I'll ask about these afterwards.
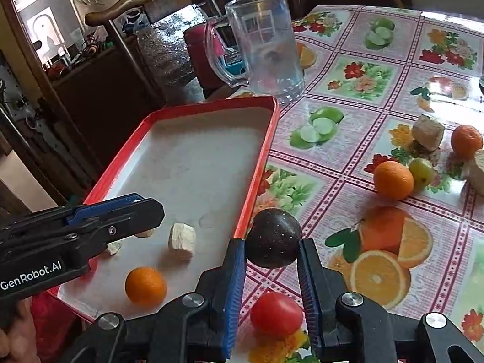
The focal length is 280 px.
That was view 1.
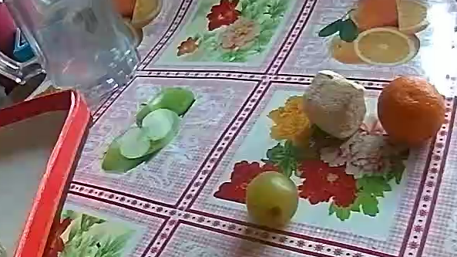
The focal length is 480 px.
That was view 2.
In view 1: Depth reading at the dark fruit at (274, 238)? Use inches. about 4.7 inches
